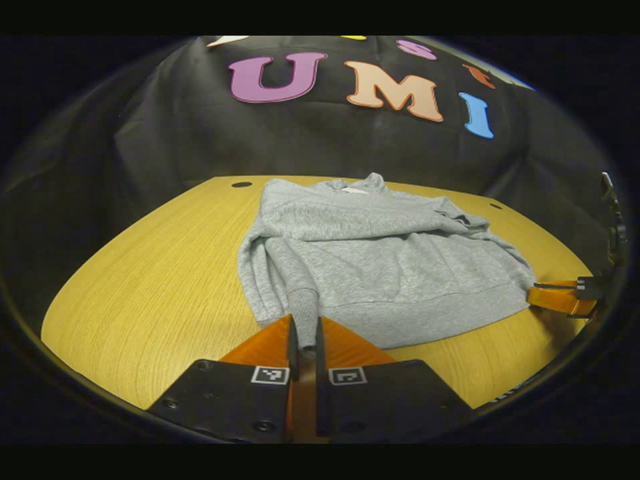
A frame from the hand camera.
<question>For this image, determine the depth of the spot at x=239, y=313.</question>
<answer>That's 15.3 centimetres.</answer>
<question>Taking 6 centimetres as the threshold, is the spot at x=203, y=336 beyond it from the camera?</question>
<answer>yep</answer>
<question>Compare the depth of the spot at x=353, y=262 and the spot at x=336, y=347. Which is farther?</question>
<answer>The spot at x=353, y=262 is the farther one.</answer>
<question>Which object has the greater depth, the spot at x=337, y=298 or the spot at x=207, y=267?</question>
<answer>Looks like the spot at x=207, y=267.</answer>
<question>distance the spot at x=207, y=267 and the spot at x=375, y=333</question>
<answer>I'd say 17.5 centimetres.</answer>
